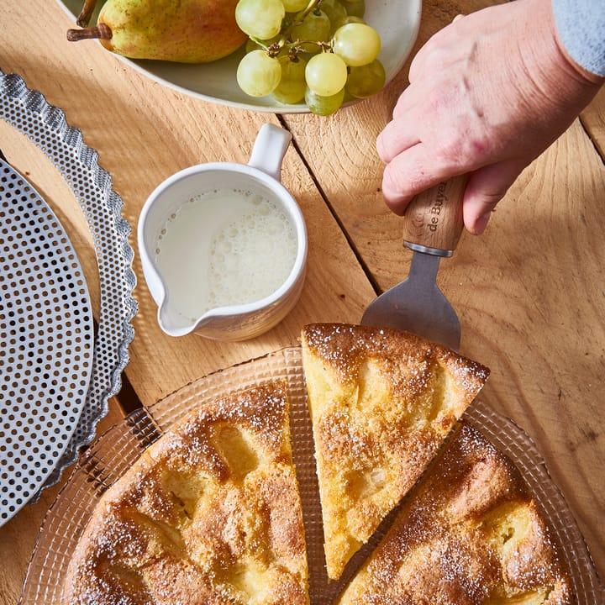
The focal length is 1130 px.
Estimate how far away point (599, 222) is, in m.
0.601
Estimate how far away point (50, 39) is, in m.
0.608
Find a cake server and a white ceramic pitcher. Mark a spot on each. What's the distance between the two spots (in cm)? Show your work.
Cake server: at (420, 282), depth: about 57.1 cm
White ceramic pitcher: at (210, 181), depth: about 56.3 cm
Difference across the image: about 11.6 cm
Depth difference = 57.1 - 56.3 = 0.8 cm
Total distance = sqrt(difference across the image^2 + depth difference^2) = sqrt(11.6^2 + 0.8^2) = 11.6 cm
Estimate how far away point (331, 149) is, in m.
0.605
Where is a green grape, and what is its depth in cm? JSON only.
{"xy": [291, 81], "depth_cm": 56.6}
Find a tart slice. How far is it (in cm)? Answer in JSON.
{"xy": [376, 422], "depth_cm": 55.0}
